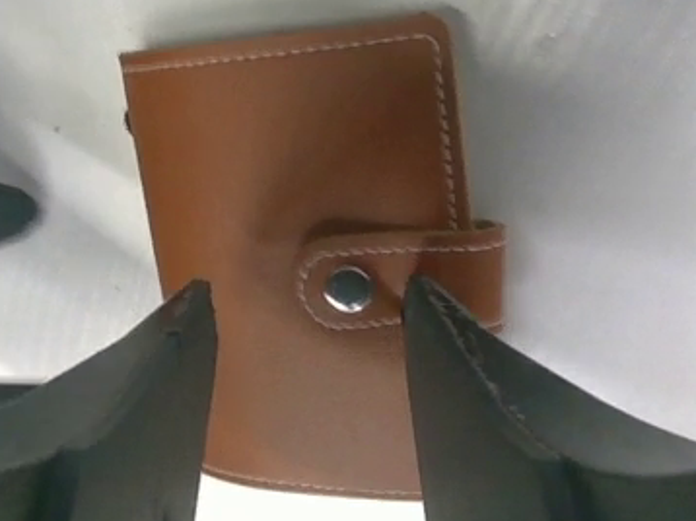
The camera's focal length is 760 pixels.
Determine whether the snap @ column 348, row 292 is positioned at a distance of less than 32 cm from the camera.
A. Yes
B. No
A.
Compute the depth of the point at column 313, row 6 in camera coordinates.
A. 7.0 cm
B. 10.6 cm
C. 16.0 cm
C.
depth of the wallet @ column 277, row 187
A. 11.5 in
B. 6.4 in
B.
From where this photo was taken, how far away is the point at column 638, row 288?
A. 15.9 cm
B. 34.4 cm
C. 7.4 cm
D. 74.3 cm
A.
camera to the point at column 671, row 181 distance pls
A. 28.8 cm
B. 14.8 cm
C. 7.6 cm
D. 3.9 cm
B.
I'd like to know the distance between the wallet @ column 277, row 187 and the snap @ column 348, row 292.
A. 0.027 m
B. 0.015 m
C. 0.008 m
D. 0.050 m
A.
